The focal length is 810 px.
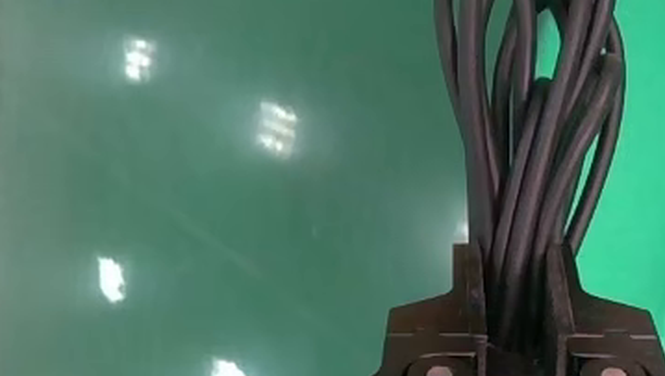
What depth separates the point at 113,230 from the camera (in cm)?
75.0

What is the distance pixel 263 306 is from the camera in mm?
581

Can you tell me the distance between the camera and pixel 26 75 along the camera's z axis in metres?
0.876

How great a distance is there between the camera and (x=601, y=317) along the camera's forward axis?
0.137 metres

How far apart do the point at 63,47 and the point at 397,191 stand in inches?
17.88

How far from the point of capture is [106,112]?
75.0 cm

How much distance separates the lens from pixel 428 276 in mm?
458

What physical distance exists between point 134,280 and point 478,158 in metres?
0.605

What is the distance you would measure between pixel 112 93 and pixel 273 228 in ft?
0.816

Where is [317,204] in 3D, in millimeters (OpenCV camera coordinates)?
(-7, 12, 532)

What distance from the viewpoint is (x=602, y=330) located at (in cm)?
13.2

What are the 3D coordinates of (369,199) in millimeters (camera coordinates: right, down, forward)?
(24, 7, 495)

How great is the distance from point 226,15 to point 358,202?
0.613ft

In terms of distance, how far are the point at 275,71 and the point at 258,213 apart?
3.90 inches

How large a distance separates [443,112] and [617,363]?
335mm

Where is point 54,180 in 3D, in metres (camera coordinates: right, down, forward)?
(-0.263, -0.005, 0.838)

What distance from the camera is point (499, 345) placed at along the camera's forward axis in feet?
0.510

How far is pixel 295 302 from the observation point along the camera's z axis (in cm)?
55.4
